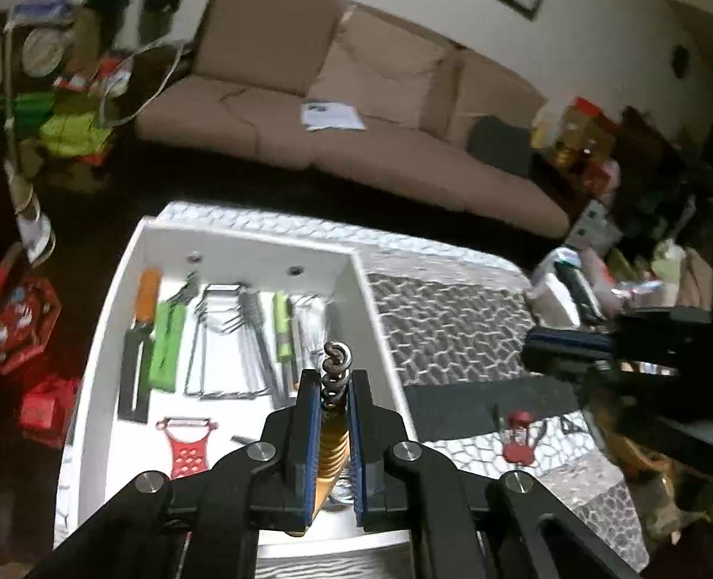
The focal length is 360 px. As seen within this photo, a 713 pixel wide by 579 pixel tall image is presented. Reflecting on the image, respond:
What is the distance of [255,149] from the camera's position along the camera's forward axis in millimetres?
1063

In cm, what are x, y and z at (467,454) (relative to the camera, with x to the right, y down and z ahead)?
(16.4, 23.8, 47.0)

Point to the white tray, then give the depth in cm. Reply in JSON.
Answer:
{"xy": [110, 321], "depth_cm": 31.4}

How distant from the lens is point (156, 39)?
1.287 metres

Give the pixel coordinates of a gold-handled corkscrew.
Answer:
(331, 442)

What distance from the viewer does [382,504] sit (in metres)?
0.067

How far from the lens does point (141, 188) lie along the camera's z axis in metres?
1.121

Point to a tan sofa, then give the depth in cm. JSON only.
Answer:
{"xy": [365, 104], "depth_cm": 145.6}

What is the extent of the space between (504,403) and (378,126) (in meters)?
1.244

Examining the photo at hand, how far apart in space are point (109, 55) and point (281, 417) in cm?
187.6

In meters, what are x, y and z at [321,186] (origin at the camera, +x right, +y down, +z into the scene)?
(-0.119, -0.359, 1.220)

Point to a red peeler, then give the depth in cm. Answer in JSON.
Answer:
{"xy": [187, 445], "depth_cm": 34.0}

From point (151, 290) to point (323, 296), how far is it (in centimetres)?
26.6

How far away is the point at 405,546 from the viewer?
344 millimetres

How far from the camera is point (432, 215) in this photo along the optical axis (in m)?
1.373

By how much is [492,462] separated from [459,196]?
1064 mm

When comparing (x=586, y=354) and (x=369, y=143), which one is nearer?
(x=586, y=354)

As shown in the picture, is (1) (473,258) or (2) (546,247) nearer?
(1) (473,258)

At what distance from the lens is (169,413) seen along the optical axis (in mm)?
360

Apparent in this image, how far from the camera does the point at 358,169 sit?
1187 millimetres

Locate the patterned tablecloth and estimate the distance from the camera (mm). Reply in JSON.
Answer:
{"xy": [453, 310], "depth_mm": 698}

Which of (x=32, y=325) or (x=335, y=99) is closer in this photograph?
(x=32, y=325)
